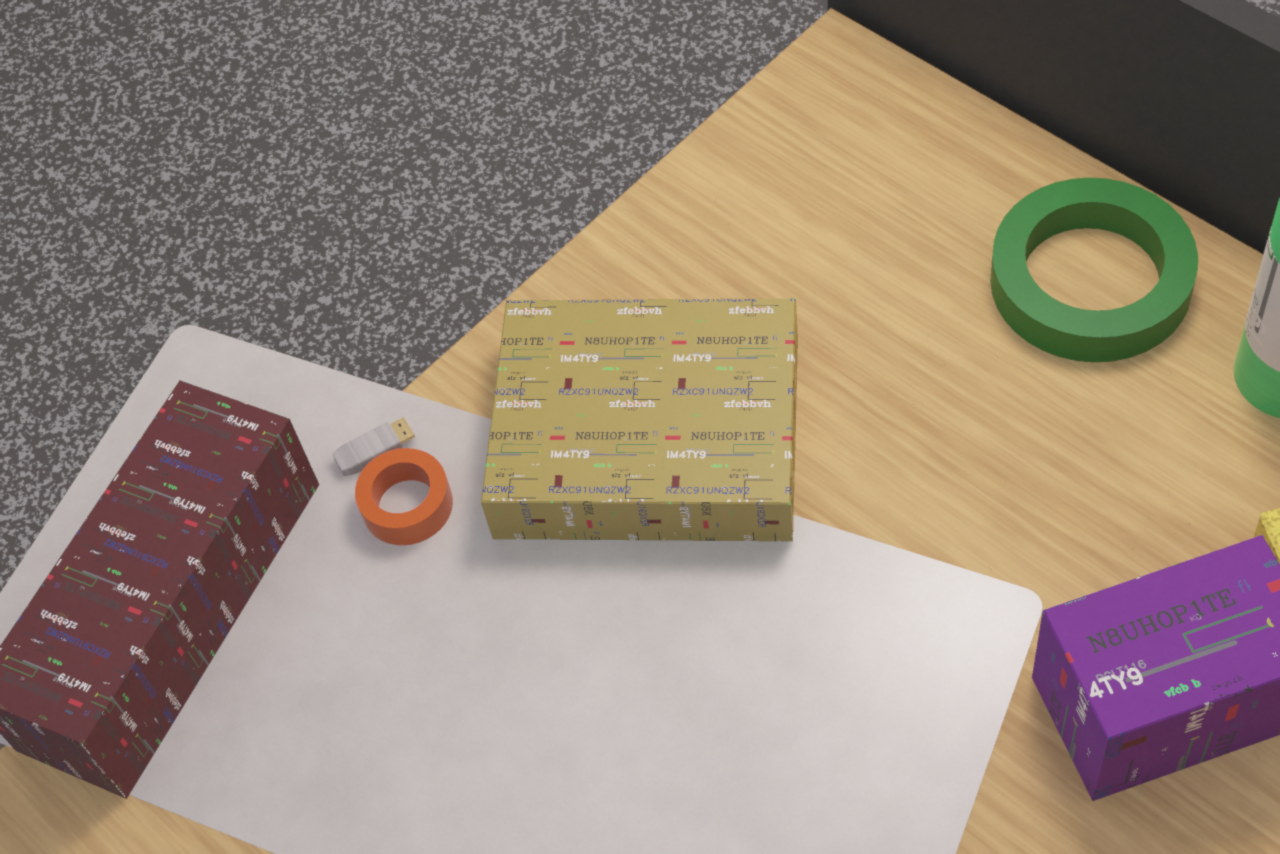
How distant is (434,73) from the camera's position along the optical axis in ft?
7.213

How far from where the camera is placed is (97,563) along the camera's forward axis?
0.982 m

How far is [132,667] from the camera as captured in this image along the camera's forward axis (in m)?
0.949

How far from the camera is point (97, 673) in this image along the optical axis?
94.7 cm

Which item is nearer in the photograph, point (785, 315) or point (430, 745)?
point (430, 745)

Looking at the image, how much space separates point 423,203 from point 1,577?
23.01 inches

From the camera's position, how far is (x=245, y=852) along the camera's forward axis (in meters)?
0.963

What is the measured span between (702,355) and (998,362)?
16.7cm

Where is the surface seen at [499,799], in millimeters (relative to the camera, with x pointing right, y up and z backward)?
(-70, -185, -964)

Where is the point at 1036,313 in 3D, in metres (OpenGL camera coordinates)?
(0.217, 0.062, -1.063)

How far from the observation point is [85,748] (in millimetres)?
931

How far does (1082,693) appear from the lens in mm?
890

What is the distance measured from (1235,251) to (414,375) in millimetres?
1039

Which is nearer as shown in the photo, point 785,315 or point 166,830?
point 166,830

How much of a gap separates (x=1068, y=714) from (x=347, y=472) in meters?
0.409

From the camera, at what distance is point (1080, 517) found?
40.12 inches

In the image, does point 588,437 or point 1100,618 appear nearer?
point 1100,618
